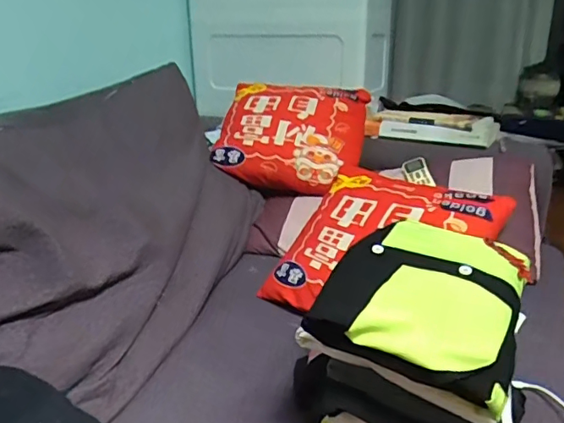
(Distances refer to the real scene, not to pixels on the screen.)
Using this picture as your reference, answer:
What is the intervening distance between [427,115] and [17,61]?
5.073 ft

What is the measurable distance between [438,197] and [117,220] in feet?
1.857

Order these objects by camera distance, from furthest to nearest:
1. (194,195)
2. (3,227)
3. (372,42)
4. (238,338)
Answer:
(372,42), (194,195), (238,338), (3,227)

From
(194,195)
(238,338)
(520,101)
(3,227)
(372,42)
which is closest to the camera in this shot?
(3,227)

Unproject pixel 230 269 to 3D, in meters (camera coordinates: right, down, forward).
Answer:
(-0.109, 0.122, 1.075)

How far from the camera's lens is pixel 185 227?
1.030 meters

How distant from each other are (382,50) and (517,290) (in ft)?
3.420

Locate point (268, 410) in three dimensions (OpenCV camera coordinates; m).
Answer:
(-0.019, 0.284, 0.726)

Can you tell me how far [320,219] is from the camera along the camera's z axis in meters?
1.004

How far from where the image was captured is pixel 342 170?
1.098m

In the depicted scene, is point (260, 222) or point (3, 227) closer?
point (3, 227)

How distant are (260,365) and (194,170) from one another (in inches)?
18.58

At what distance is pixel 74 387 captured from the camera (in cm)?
69.8

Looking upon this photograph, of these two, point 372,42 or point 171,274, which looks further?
point 372,42

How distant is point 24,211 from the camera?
0.713m

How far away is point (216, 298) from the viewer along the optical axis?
39.79 inches

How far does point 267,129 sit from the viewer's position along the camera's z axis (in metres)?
1.146

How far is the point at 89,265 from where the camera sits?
2.549ft

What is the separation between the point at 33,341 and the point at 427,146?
91.7 centimetres

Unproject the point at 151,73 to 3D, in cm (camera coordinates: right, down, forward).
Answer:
(-29.3, -31.1, 114.7)

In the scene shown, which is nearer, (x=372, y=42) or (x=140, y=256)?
(x=140, y=256)

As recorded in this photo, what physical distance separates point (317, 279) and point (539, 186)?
56.8cm

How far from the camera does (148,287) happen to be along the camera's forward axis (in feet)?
2.861
